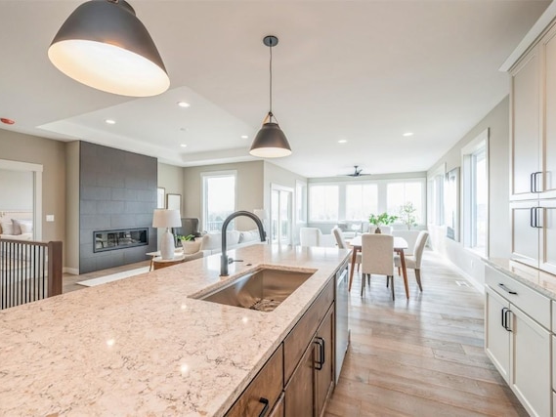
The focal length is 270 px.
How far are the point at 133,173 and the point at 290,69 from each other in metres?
4.90

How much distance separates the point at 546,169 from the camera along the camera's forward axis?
1.69 meters

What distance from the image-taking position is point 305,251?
243 cm

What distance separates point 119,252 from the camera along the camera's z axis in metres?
5.79

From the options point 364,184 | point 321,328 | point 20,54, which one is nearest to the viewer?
point 321,328

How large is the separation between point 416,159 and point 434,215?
2.09 meters

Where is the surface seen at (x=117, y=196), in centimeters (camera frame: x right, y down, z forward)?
(-346, -25, 569)

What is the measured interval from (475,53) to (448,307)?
2.89m

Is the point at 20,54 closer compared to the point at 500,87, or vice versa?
the point at 20,54

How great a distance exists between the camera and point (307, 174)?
966cm

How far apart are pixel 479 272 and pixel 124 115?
6.04m

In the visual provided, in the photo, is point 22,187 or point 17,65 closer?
point 17,65

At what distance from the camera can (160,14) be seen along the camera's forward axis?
1798 mm

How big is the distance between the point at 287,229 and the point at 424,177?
4951 millimetres

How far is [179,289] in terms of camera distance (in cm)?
128

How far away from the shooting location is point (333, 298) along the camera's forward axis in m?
1.74

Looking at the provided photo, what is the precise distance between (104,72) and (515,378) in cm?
286

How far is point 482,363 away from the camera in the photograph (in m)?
2.20

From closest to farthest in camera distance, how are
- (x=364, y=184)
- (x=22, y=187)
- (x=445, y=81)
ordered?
(x=445, y=81) < (x=22, y=187) < (x=364, y=184)

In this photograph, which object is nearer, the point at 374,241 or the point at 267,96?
the point at 267,96

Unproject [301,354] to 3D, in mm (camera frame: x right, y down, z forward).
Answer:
(99, 617, 1124)

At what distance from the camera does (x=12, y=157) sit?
14.5ft

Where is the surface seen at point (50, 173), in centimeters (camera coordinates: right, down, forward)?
(-431, -66, 497)
